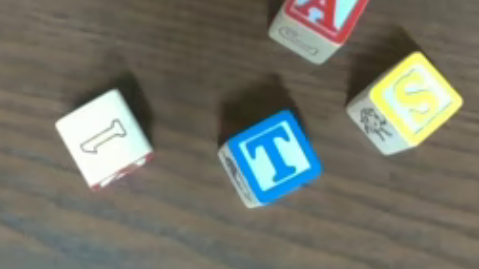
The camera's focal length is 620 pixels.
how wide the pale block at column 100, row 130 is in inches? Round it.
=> 1 inch.
